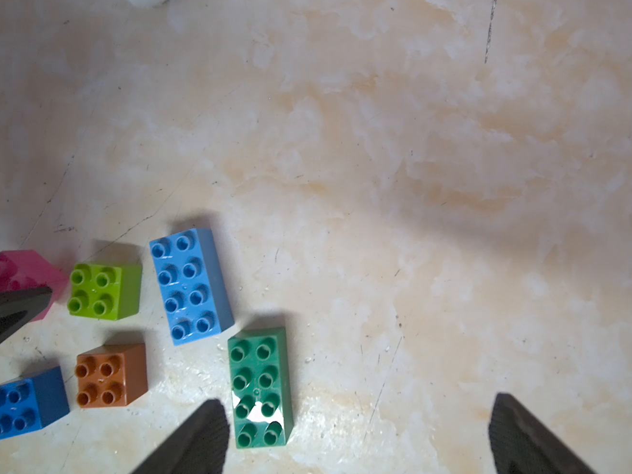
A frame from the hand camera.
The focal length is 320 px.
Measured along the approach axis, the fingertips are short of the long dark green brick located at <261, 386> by 77 mm.
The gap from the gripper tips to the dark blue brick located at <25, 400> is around 246 mm.
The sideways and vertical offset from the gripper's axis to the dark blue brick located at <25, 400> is 213 mm to the left and 92 mm down.
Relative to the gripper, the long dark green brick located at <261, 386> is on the left.
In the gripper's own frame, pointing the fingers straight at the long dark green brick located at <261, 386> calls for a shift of 57 mm to the left and 75 mm down.
